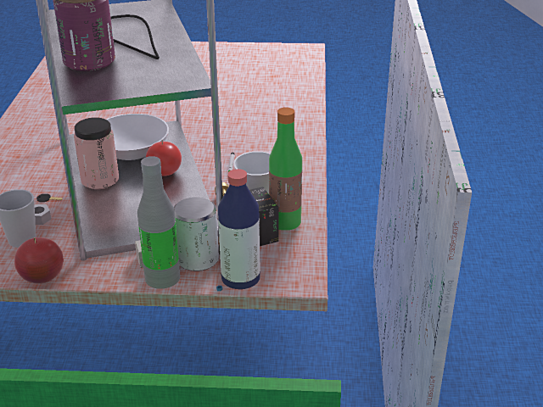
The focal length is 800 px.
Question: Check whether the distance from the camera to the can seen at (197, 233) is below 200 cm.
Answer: Yes.

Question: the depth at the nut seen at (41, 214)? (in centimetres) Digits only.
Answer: 150

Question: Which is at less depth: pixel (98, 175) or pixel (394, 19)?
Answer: pixel (98, 175)

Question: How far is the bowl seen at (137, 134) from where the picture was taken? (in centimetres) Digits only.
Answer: 174

